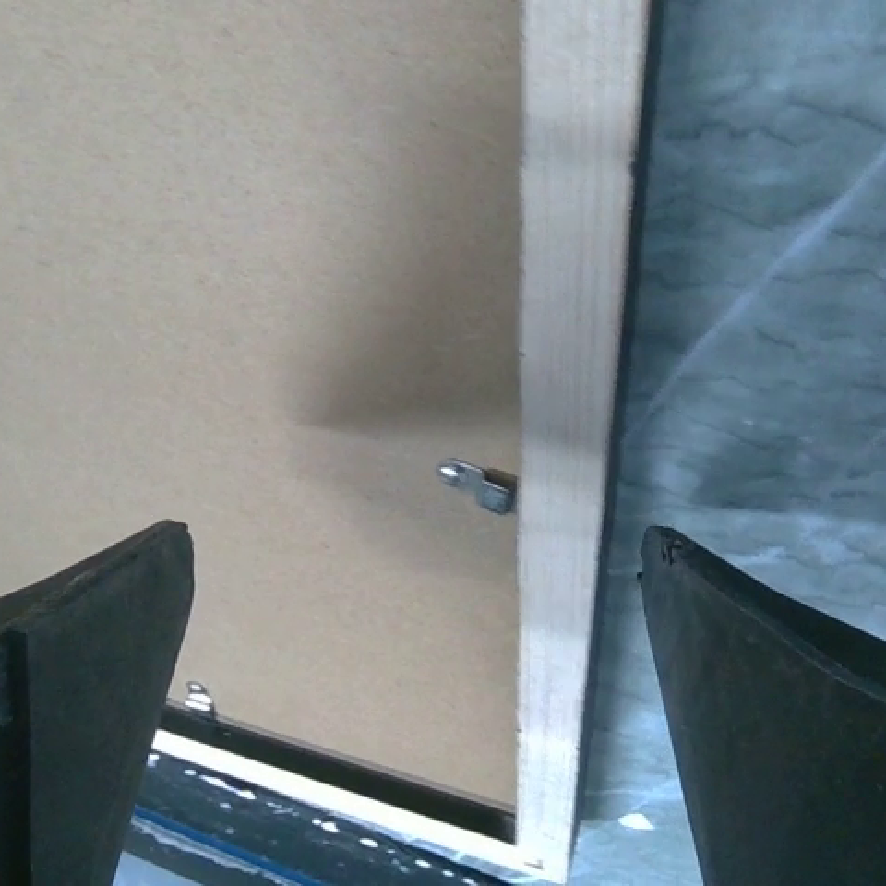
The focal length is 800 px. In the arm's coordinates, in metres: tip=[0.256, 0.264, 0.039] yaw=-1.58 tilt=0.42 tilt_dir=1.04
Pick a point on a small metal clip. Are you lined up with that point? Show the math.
Small metal clip: pixel (491, 484)
Going straight down, the gripper lands at: (458, 464)
Gap right in the image: about 0.008 m
Gap up in the image: about -0.004 m
Image right, in the arm's axes = (cos(yaw), sin(yaw)) = (cos(-1.58), sin(-1.58)) = (-0.009, -1.000)
Image up, in the arm's axes = (-sin(yaw), cos(yaw)) = (1.000, -0.009)
Move = gap right * image right + gap up * image up = 0.008 * (-0.009, -1.000) + (-0.004) * (1.000, -0.009) = (-0.004, -0.008) m
New position = tip + move = (0.256, 0.264) + (-0.004, -0.008) = (0.252, 0.256) m
Length of the move = sqrt((-0.004)^2 + (-0.008)^2) = 0.009 m
Lined up (within 0.02 m)? 0.009 < 0.02, so yes
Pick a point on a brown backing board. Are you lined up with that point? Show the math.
Brown backing board: pixel (85, 248)
Going straight down, the gripper lands at: (458, 464)
Gap right in the image: about -0.083 m
Gap up in the image: about 0.034 m
Image right, in the arm's axes = (cos(yaw), sin(yaw)) = (cos(-1.58), sin(-1.58)) = (-0.009, -1.000)
Image up, in the arm's axes = (-sin(yaw), cos(yaw)) = (1.000, -0.009)
Move = gap right * image right + gap up * image up = -0.083 * (-0.009, -1.000) + 0.034 * (1.000, -0.009) = (0.035, 0.083) m
New position = tip + move = (0.256, 0.264) + (0.035, 0.083) = (0.291, 0.347) m
Length of the move = sqrt(0.035^2 + 0.083^2) = 0.090 m
Lined up (within 0.02 m)? 0.090 >= 0.02, so no
